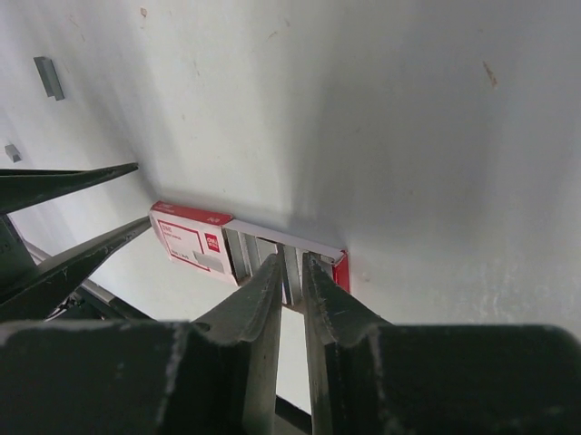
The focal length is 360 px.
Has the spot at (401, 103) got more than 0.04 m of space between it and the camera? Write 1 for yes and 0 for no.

1

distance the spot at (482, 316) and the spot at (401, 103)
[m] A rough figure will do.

0.08 m

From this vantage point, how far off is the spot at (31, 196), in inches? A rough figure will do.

7 in

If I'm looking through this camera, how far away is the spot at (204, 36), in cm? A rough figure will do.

14 cm

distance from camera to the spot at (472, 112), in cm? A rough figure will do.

9 cm

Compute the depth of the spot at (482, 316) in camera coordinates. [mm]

118 mm

